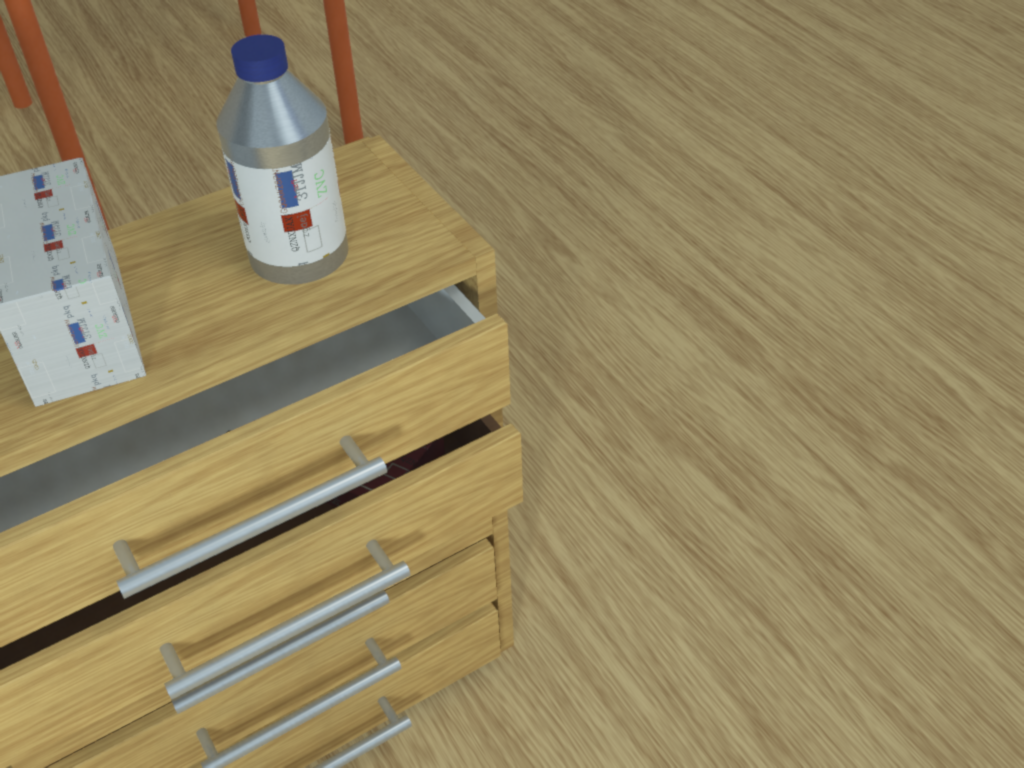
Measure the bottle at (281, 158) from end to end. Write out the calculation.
Real size ≈ 15.3 cm
Opposite edges: (252, 36), (310, 281)
Size in the image = √((310 − 252)² + (281 − 36)²) = 252 px
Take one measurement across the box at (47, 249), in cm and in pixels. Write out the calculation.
Real size ≈ 14.2 cm
Opposite edges: (27, 170), (83, 392)
Size in the image = √((83 − 27)² + (392 − 170)²) = 229 px
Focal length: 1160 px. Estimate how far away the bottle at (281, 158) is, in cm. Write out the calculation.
Depth = focal length × real size / size in the image = 1160 × 15.3 / 252 = 70.4 cm
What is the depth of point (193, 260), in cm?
75.7
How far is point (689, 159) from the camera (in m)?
1.635
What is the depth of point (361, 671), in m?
0.953
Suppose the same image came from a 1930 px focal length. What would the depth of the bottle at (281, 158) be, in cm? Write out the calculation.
Depth = focal length × real size / size in the image = 1930 × 15.3 / 252 = 117.2 cm
